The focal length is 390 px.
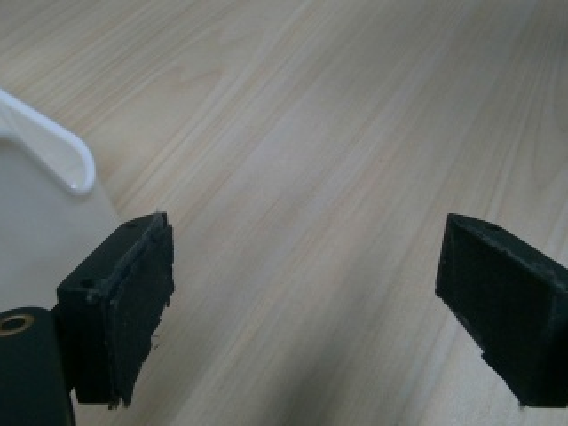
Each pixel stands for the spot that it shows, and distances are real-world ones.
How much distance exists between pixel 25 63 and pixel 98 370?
0.23 m

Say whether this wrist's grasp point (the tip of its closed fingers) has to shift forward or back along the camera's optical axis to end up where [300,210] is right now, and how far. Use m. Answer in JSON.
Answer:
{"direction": "forward", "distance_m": 0.058}

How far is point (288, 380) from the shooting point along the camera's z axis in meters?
0.14

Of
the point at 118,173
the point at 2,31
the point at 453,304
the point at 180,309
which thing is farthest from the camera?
the point at 2,31

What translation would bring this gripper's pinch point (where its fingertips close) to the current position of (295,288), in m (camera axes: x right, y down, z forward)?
(-0.001, 0.023, 0.041)

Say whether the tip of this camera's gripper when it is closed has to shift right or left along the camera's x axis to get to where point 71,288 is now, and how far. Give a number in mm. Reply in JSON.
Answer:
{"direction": "left", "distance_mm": 40}

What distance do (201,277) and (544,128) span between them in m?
0.18

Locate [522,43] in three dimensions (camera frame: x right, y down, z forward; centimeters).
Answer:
(13.8, -9.8, 22.6)

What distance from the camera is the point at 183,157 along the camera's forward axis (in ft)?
0.61

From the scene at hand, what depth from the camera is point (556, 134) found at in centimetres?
19.3

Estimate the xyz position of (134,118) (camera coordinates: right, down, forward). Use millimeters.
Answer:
(-78, -49, 198)

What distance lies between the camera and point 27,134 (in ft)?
0.46

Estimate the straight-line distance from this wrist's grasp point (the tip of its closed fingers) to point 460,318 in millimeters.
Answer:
45

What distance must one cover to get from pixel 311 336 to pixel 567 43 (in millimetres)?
224

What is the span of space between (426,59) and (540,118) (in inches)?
2.60

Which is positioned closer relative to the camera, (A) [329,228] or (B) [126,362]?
(B) [126,362]

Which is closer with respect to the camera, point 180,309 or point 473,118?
point 180,309

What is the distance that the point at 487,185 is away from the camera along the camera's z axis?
17.8cm

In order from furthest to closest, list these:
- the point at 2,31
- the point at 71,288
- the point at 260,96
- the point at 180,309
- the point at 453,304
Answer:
the point at 2,31 > the point at 260,96 > the point at 180,309 > the point at 453,304 > the point at 71,288

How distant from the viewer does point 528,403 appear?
2.83 inches

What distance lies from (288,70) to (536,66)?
13.7cm

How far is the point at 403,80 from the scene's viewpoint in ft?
0.69

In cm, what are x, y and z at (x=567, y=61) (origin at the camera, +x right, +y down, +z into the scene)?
(15.8, -8.5, 21.8)

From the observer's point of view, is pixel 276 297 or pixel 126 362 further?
pixel 276 297

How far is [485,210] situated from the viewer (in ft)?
0.56

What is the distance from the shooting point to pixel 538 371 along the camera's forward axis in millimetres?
70
